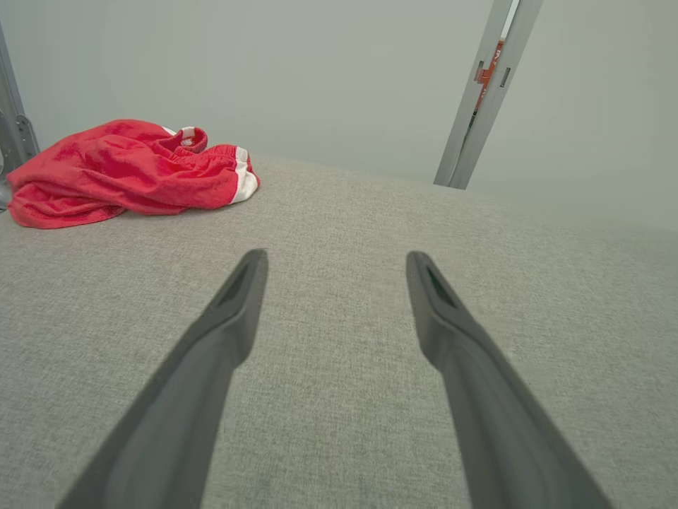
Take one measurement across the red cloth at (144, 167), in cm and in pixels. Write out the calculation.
Real span ≈ 22.5 cm
Opposite edges: (10, 183), (248, 155)
Apparent span = √((248 − 10)² + (183 − 155)²) = 240 px
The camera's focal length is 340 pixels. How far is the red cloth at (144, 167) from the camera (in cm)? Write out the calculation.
Depth = focal length × real span / apparent span = 340 × 22.5 / 240 = 31.9 cm
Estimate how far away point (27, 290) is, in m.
0.224
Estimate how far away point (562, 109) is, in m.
0.656
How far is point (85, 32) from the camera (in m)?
0.676
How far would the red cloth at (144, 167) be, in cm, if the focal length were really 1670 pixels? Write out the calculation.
Depth = focal length × real span / apparent span = 1670 × 22.5 / 240 = 156.6 cm
